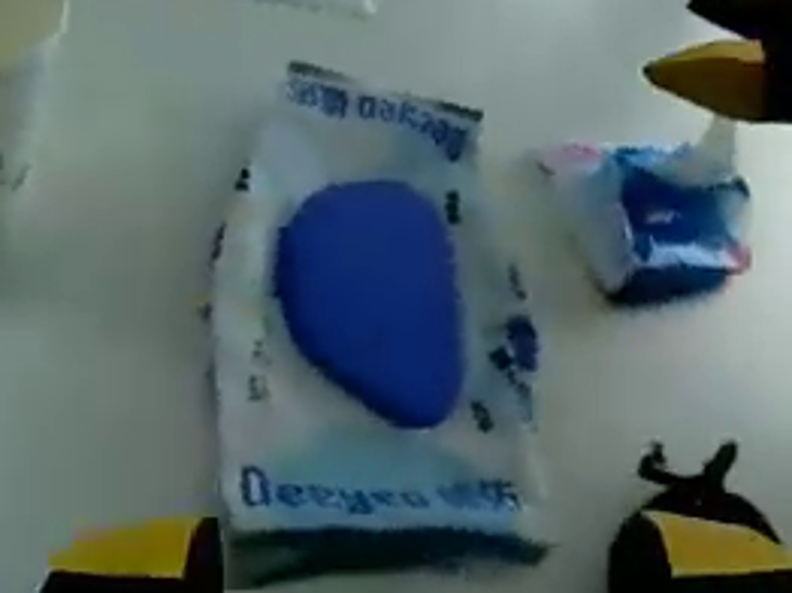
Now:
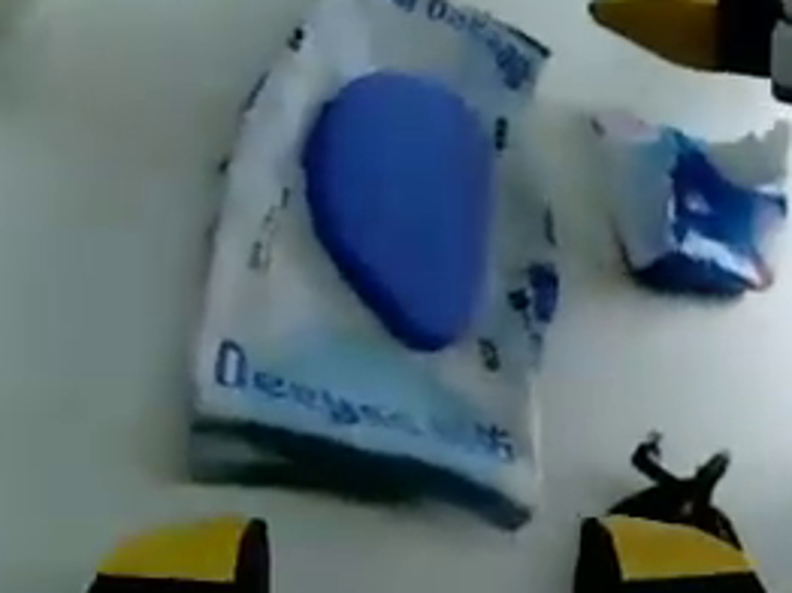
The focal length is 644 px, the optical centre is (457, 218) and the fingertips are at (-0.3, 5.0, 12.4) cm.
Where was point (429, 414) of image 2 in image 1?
[436, 484]
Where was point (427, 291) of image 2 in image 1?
[414, 375]
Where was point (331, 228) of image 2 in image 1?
[313, 344]
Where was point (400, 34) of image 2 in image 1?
[338, 143]
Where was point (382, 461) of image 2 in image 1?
[399, 536]
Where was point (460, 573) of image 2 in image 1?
out of view
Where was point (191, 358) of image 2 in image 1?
[219, 489]
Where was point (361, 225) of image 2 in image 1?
[340, 333]
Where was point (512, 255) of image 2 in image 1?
[487, 317]
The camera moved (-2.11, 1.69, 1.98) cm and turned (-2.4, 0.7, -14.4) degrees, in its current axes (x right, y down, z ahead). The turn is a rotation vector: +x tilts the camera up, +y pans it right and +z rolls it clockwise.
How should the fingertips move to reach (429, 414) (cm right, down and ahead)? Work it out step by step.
In image 1: (436, 484)
Lens distortion: too large to triangulate
Estimated depth ≈ 18.4 cm
Right of the camera ≈ -0.8 cm
Down from the camera ≈ 5.8 cm
Offset = (right, down, depth) − fingertips = (-0.8, 5.8, 18.4) − (-0.3, 5.0, 12.4) = (-0.5, 0.8, 6.0) cm
Is that point where the fingertips would close? no
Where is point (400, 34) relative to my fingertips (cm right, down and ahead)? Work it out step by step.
In image 1: (338, 143)
Lens distortion: small
With the camera's turn undone = (338, 143) rotated by (2.4, -0.7, 14.4) degrees = (355, 87)
Disparity in y = 87 − 34 = 53 px
Pixels from centre = 87 − 218 = -131 px
Depth = (focal length × move down − pixels from centre × move ahead) / disparity = (644 × 1.69 − (-131) × 1.98) / 53 = (1088.36 − (-259.38)) / 53 = 1347.74 / 53 = 25.4 cm
Right of the camera ≈ -2.3 cm
Down from the camera ≈ -7.5 cm
Offset = (right, down, depth) − fingertips = (-2.3, -7.5, 25.4) − (-0.3, 5.0, 12.4) = (-2.0, -12.5, 13.0) cm
Is that point where the fingertips would close? no
